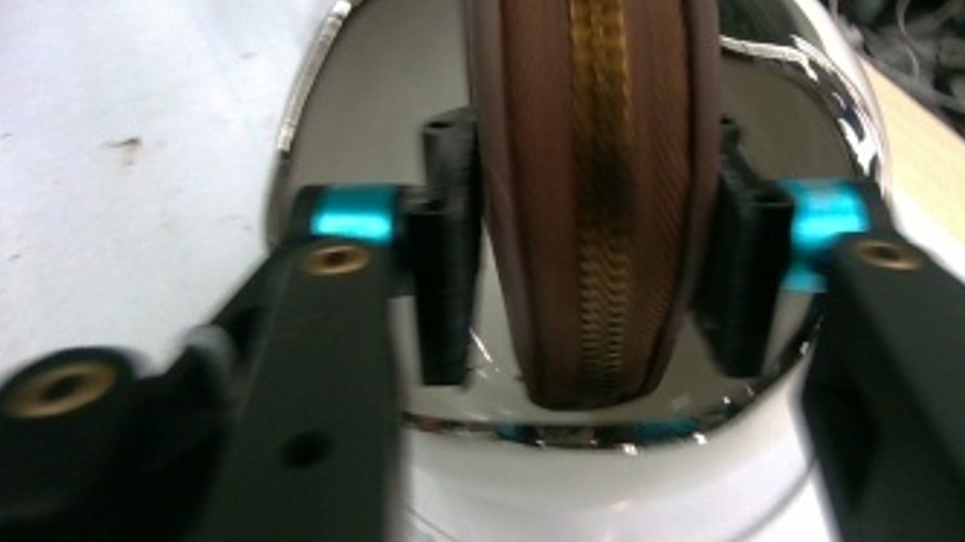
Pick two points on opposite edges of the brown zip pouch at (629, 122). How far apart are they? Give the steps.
Real span ≈ 3.4 cm
Opposite edges: (479, 132), (719, 117)
Apparent span = √((719 - 479)² + (132 - 117)²) = 240 px
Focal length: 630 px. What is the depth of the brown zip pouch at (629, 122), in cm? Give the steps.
Distance from the camera = focal length × real span / apparent span = 630 × 3.4 / 240 = 8.9 cm
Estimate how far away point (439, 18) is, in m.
0.149
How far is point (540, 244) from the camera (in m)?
0.092
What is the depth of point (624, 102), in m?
0.084
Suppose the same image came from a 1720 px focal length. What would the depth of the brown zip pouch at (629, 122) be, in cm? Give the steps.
Distance from the camera = focal length × real span / apparent span = 1720 × 3.4 / 240 = 24.4 cm
